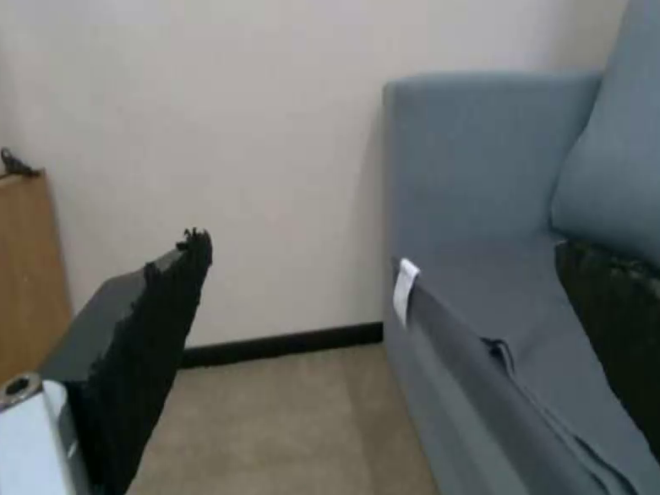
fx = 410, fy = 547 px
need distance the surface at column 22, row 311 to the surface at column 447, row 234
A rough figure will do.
94 cm
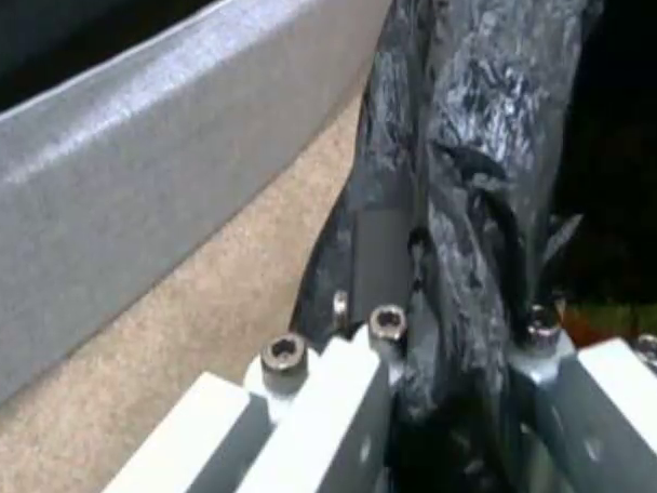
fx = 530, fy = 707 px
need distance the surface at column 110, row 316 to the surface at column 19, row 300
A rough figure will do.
9 cm
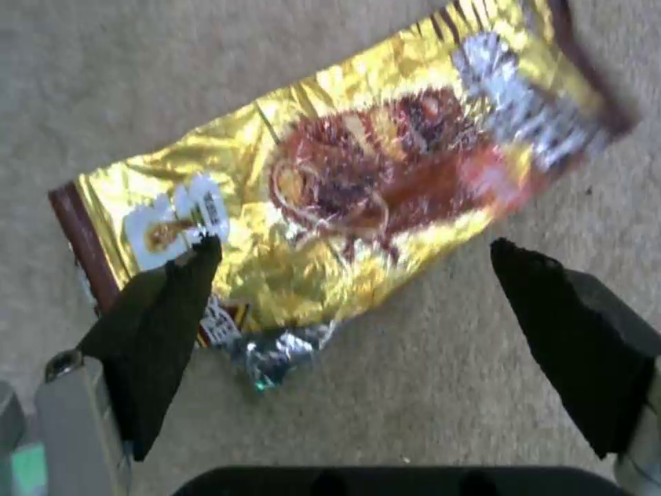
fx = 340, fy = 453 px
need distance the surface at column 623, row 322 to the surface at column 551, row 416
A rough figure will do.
10 cm
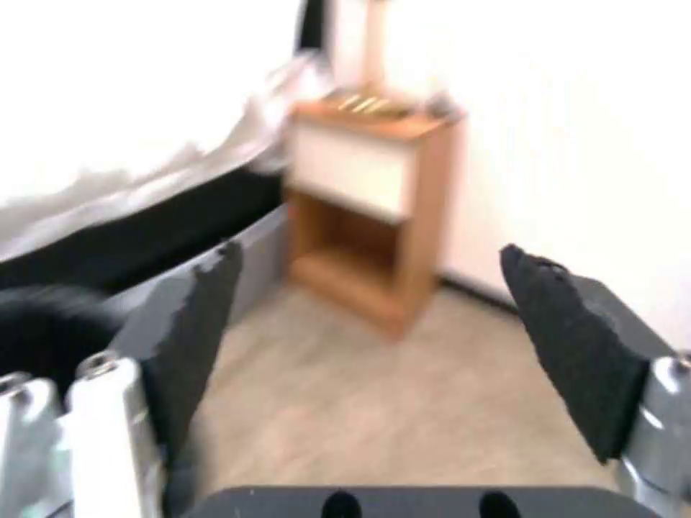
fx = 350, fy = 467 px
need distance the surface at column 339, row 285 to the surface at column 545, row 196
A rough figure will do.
61 cm
